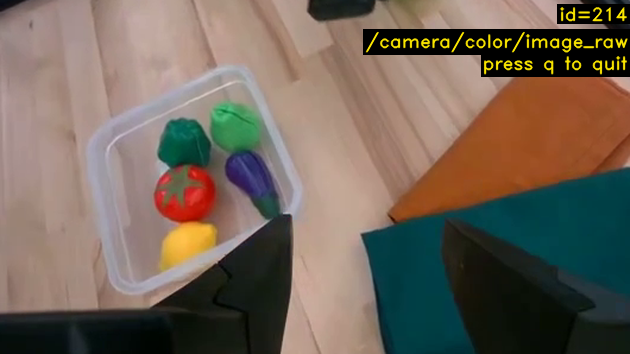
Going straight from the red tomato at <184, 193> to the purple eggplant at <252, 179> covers 60 millimetres.
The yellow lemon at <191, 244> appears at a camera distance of 335 millimetres.
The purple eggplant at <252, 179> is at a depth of 354 millimetres.
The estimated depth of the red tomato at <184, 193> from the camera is 345 millimetres.
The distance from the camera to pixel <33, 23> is 546 millimetres.
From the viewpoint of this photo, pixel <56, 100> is 484 millimetres away.
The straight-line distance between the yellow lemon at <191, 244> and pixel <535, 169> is 307 millimetres.
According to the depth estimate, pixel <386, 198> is 360 millimetres from the camera.
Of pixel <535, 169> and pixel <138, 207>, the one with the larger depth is pixel <138, 207>.
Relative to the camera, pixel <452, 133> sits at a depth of 370 millimetres.
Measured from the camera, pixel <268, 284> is 74 millimetres away.
